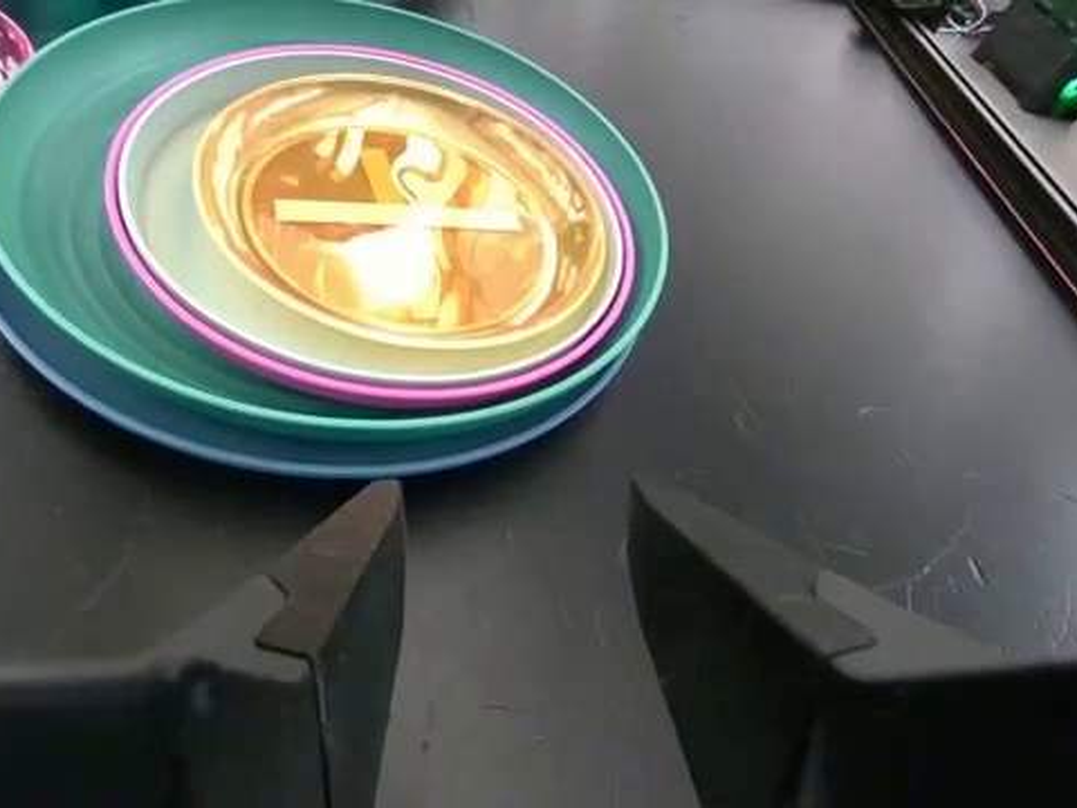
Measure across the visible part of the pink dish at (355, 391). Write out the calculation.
Actual size: about 17.9 cm
Opposite edges: (105, 170), (634, 283)
Apparent size = sqrt((634 - 105)^2 + (283 - 170)^2) = 541 px
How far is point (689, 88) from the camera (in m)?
0.444
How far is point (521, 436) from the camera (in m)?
0.227
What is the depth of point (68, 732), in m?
0.035
